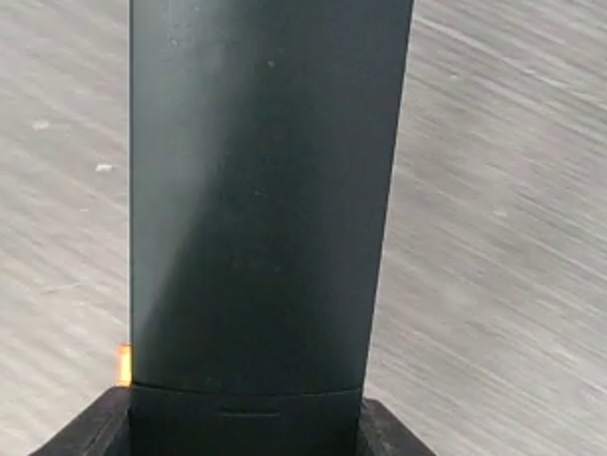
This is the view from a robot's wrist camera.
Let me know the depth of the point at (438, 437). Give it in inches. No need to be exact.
12 in
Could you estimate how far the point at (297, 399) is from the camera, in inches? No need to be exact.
5 in
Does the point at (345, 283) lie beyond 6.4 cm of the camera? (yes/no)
yes
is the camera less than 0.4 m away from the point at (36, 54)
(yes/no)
yes
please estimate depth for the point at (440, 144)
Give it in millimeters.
299 mm
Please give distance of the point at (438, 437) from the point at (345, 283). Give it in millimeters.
195 mm
